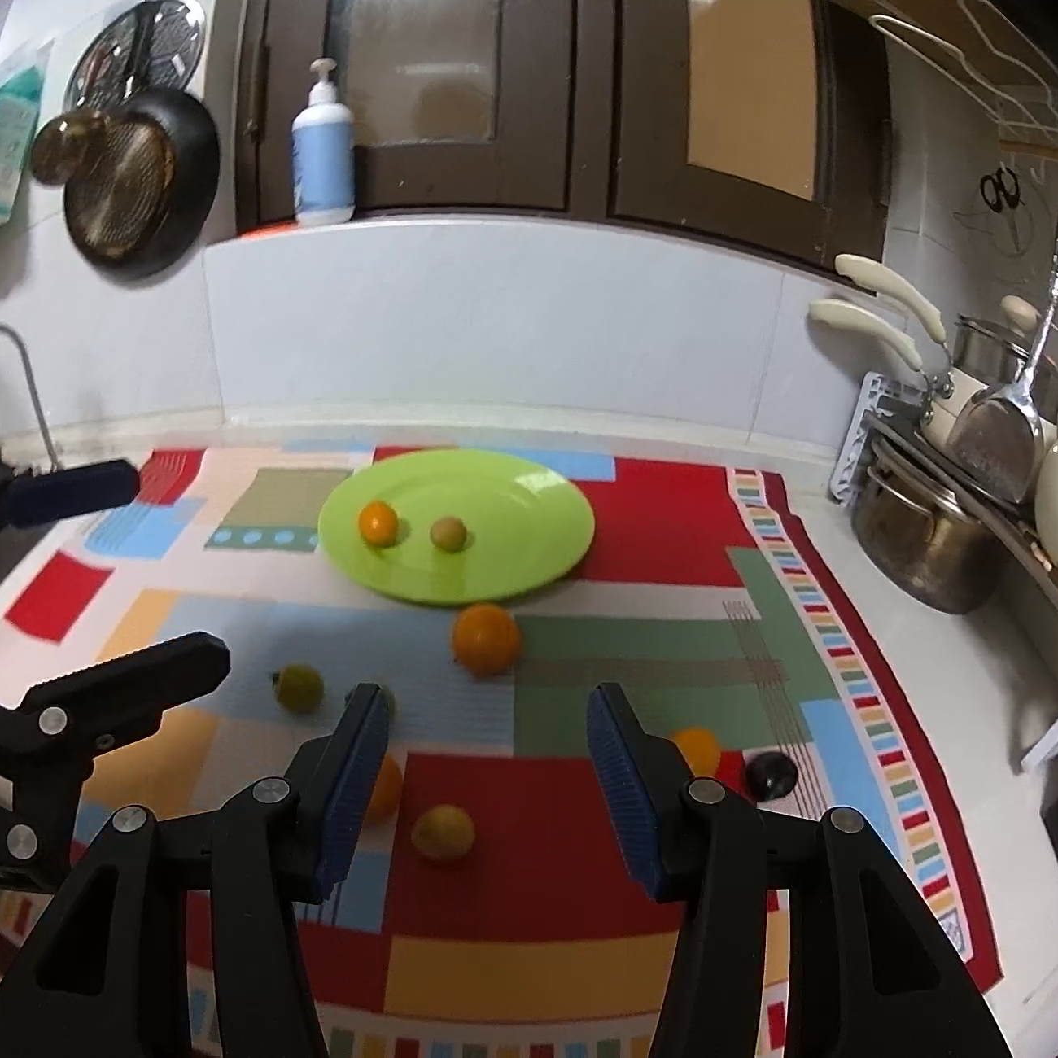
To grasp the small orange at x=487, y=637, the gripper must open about 3.9 cm.
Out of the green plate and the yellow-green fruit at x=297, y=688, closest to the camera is the yellow-green fruit.
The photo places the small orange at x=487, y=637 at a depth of 27.2 cm.
